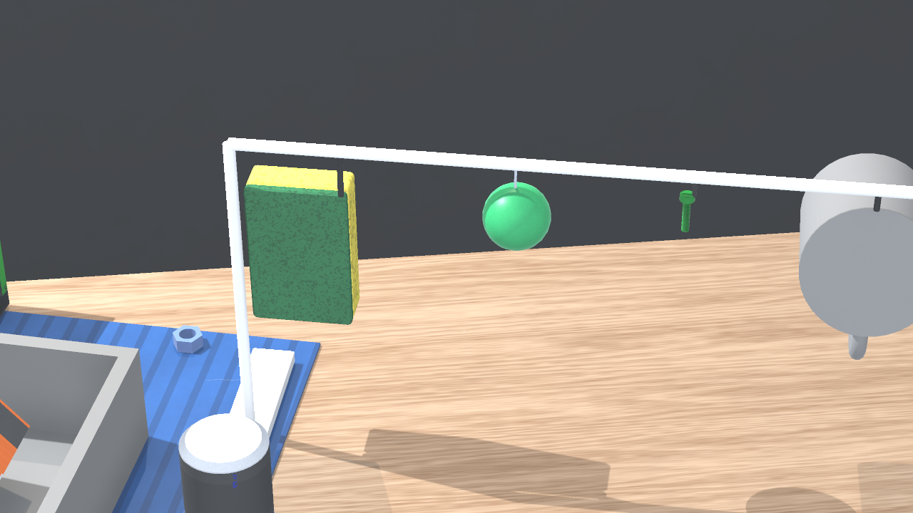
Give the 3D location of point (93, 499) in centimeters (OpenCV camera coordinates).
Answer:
(-23.0, 15.4, 136.2)

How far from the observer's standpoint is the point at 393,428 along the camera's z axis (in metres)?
1.477

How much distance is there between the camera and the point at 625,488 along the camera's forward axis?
1425 mm

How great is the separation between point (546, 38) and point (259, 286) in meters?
0.531

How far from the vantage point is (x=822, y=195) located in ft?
4.445

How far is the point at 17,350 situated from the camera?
4.693 ft

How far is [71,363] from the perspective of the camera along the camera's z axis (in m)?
1.428

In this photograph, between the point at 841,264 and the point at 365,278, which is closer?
the point at 841,264

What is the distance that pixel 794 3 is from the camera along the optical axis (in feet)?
6.064

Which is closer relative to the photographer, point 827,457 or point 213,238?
point 827,457

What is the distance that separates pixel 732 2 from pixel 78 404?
70.5 cm

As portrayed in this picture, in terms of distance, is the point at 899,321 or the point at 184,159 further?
the point at 184,159

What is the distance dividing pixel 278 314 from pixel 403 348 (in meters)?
0.165

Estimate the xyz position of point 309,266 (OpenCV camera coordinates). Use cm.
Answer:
(-9.4, 0.7, 138.3)

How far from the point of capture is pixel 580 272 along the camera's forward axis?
162.9 cm

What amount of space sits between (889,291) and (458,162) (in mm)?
276

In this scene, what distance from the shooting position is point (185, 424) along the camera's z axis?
4.847 feet
